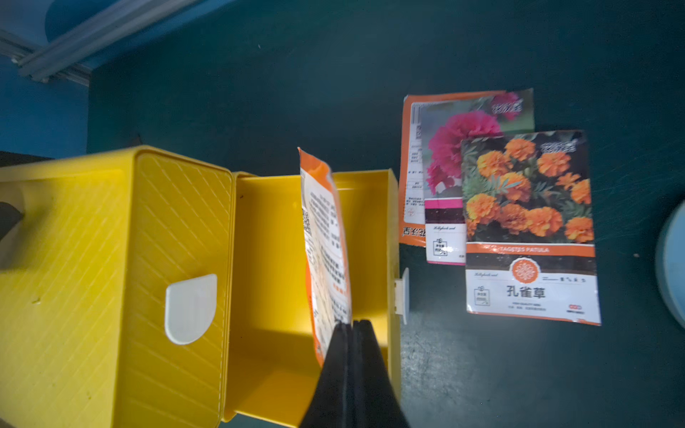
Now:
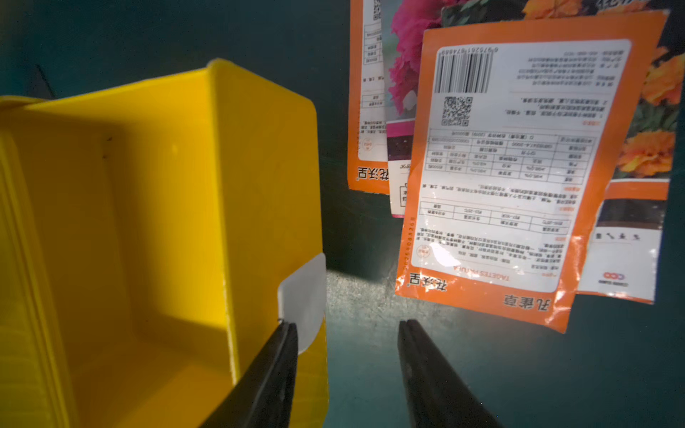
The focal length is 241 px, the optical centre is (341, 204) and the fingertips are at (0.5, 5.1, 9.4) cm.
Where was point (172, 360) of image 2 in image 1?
[264, 366]
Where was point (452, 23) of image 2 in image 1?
[466, 148]
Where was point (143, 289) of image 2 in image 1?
[244, 308]
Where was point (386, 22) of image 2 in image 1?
[425, 142]
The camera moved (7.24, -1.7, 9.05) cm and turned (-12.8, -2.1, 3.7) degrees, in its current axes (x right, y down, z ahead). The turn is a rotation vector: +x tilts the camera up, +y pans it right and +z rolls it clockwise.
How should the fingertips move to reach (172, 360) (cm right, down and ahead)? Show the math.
Same point in image 1: (264, 366)
Lens distortion: small
Corrected for the turn = (264, 366) rotated by (12.8, 2.1, -3.7) degrees = (289, 300)
Shift in x = 289 - 172 = 117 px
Pixels from centre = 289 - 341 = -52 px
Depth = (focal length * move right - pixels from centre * move ahead) / shift = (241 * 7.24 - (-52) * 9.05) / 117 = (1744.84 - (-470.6)) / 117 = 2215.44 / 117 = 18.9 cm
Right of the camera ≈ -13.4 cm
Down from the camera ≈ 11.4 cm
From the fingertips = (right, down, depth) - fingertips = (-13.4, 11.4, 18.9) - (0.5, 5.1, 9.4) = (-13.9, 6.3, 9.5) cm
Between the fingers? no
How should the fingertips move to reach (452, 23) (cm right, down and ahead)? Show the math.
Same point in image 1: (466, 148)
Lens distortion: small, but non-square pixels can throw off triangulation
Depth ≈ 15.4 cm
Right of the camera ≈ 7.2 cm
Down from the camera ≈ -10.8 cm
From the fingertips = (right, down, depth) - fingertips = (7.2, -10.8, 15.4) - (0.5, 5.1, 9.4) = (6.7, -15.9, 6.0) cm
Between the fingers? no
